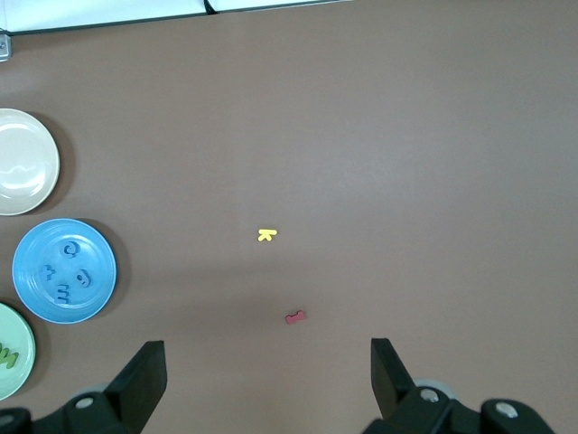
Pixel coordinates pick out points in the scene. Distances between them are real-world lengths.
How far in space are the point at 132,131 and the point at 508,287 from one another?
76.6cm

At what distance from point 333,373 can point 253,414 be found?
0.175 metres

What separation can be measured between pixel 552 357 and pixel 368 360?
1.115 feet

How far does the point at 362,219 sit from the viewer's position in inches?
25.60

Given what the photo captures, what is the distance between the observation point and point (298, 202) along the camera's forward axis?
65.4 centimetres

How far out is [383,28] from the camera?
637 millimetres

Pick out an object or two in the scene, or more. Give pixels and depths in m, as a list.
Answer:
- blue plate (32, 304): 0.658 m

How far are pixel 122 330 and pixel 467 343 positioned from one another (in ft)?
2.161

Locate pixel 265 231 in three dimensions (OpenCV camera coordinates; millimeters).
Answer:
(-48, 25, 653)

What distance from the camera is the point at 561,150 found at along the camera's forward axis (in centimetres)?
63.2

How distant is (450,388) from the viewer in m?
0.654

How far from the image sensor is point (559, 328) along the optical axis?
0.643 metres

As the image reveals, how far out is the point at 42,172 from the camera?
663 mm

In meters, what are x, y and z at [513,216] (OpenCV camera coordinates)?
(0.411, -0.004, 0.640)

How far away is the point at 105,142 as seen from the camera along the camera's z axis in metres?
0.663
